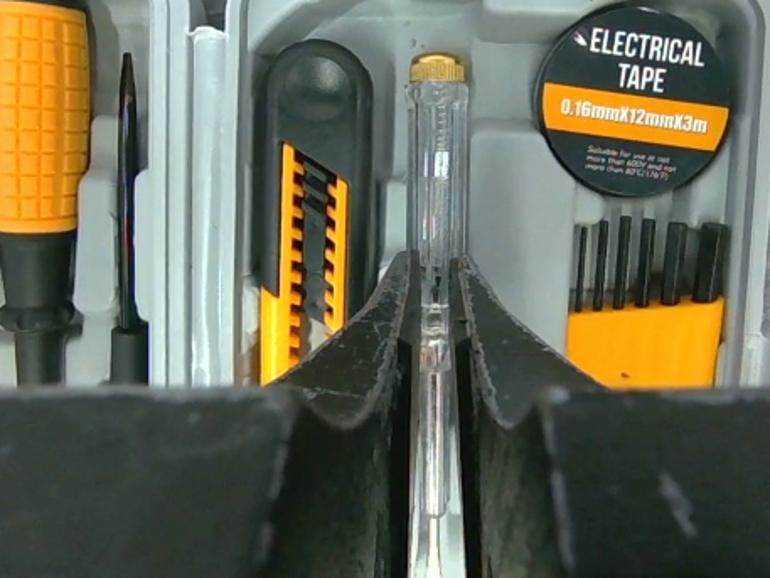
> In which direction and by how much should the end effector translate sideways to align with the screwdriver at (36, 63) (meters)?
left by 0.089 meters
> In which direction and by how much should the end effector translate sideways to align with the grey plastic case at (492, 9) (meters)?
right by 0.014 meters
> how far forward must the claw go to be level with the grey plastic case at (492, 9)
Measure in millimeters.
43 millimeters
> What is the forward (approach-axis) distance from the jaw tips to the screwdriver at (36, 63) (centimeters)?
3.6 centimeters
